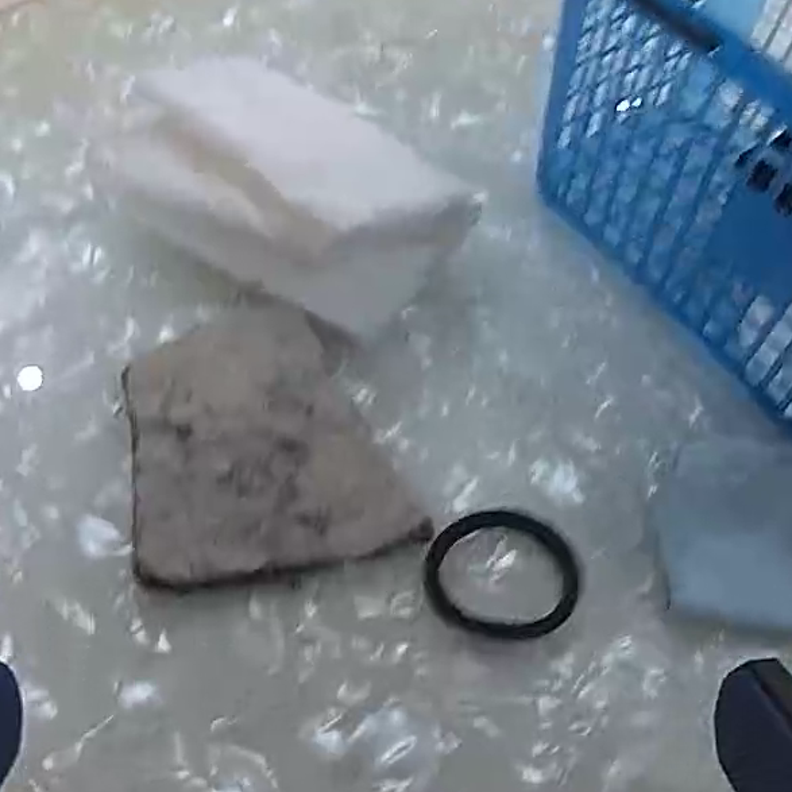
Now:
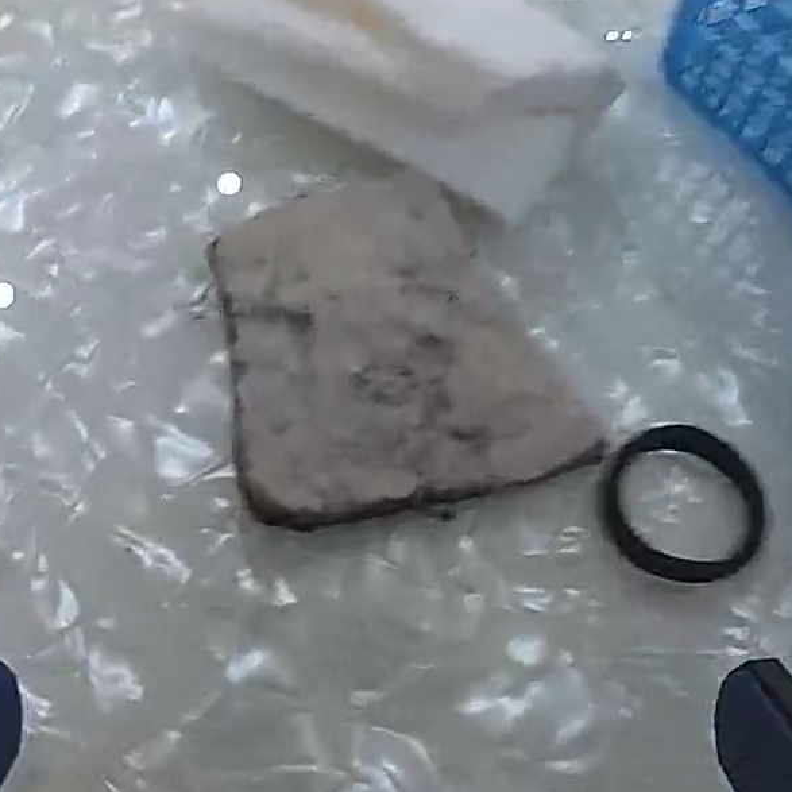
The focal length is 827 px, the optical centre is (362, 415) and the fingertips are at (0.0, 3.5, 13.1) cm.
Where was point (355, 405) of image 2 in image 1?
[222, 498]
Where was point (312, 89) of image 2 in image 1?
[205, 238]
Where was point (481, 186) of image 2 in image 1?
[340, 313]
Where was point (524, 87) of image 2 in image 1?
[364, 230]
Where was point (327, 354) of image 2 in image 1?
[203, 458]
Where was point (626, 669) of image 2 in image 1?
[446, 712]
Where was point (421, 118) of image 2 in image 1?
[291, 258]
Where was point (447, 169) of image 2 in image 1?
[313, 300]
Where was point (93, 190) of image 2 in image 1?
[40, 325]
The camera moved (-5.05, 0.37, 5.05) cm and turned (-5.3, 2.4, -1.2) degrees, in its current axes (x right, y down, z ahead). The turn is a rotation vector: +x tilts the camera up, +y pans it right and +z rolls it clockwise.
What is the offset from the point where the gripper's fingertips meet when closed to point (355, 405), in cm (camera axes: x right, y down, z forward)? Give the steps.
Match in image 1: (222, 498)
Lens distortion: small
Corrected for the turn = (222, 498) rotated by (5.3, -2.4, 1.2) degrees = (186, 418)
Parallax in x = 186 - 355 = -169 px
Pixels from centre = 186 - 362 = -176 px
Depth = (focal length × move right - pixels from centre × move ahead) / parallax = (827 × (-5.05) - (-176) × 5.05) / (-169) = (-4176.35 - (-888.8)) / (-169) = -3287.55 / (-169) = 19.5 cm
Right of the camera = (x - centre x) × depth / focal length = (355 - 362) × 19.5 / 827 = -0.2 cm
Down from the camera = (y - centre y) × depth / focal length = (405 - 415) × 19.5 / 827 = -0.2 cm
From the fingertips = (right, down, depth) - fingertips = (-0.2, -0.2, 19.5) - (0.0, 3.5, 13.1) = (-0.2, -3.7, 6.4) cm
Is that point where the fingertips would close? no
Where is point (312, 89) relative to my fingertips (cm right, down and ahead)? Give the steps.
Match in image 1: (205, 238)
Lens distortion: noticeable, but triangulation still works here
Corrected for the turn = (205, 238) rotated by (5.3, -2.4, 1.2) degrees = (169, 150)
Parallax in x = 169 - 312 = -143 px
Pixels from centre = 169 - 362 = -193 px
Depth = (focal length × move right - pixels from centre × move ahead) / parallax = (827 × (-5.05) - (-193) × 5.05) / (-143) = (-4176.35 - (-974.65)) / (-143) = -3201.7 / (-143) = 22.4 cm
Right of the camera ≈ -1.4 cm
Down from the camera ≈ -9.3 cm
From the fingertips = (right, down, depth) - fingertips = (-1.4, -9.3, 22.4) - (0.0, 3.5, 13.1) = (-1.4, -12.8, 9.3) cm
Is that point where the fingertips would close? no
